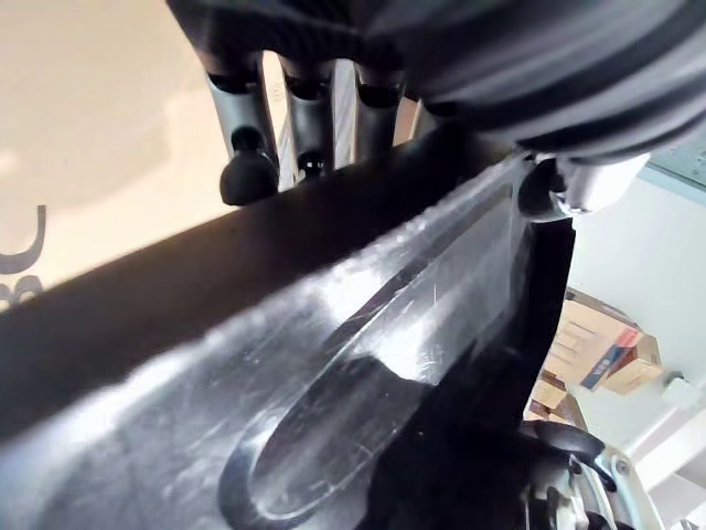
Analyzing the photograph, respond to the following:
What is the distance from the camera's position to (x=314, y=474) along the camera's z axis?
3.49 inches

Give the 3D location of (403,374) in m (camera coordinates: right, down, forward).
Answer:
(0.013, 0.027, 0.102)

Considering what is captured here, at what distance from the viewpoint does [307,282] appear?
0.217 feet

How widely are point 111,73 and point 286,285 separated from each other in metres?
0.303

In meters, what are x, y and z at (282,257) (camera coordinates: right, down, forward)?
(-0.015, -0.005, 0.066)

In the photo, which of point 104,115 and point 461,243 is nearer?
point 461,243

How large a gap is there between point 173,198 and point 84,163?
0.095 metres

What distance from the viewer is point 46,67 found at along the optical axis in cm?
22.0

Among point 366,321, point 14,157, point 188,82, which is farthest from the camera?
point 188,82

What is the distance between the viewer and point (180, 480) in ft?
0.218

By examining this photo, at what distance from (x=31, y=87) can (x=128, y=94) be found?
6.9cm

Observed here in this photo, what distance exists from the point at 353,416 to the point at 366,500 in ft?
0.138

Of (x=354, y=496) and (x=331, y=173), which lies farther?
(x=354, y=496)

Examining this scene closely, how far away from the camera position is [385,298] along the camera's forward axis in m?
0.085

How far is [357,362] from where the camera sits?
86mm

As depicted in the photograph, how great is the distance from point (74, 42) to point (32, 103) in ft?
0.163

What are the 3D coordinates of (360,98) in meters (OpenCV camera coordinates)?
(0.000, -0.051, 0.096)

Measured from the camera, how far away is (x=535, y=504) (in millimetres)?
127

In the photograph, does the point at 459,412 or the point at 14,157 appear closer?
the point at 459,412

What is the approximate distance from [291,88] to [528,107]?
0.213 ft

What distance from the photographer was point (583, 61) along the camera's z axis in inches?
2.07

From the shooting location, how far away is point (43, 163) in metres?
0.242

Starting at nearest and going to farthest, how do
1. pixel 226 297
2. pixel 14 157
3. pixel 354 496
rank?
pixel 226 297
pixel 354 496
pixel 14 157
